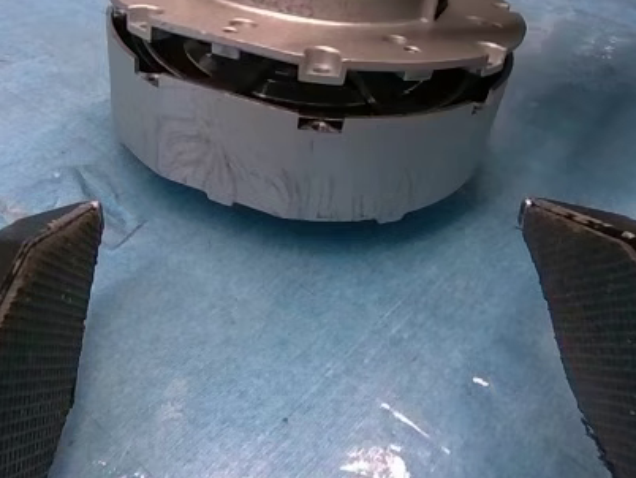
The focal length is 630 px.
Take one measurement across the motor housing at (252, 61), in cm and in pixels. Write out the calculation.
Physical span ≈ 7.8 cm
Opposite edges: (106, 29), (495, 116)
Span in the image = √((495 - 106)² + (116 - 29)²) = 399 px
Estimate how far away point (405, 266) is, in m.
0.125
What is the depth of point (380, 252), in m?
0.128
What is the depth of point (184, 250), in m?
0.122
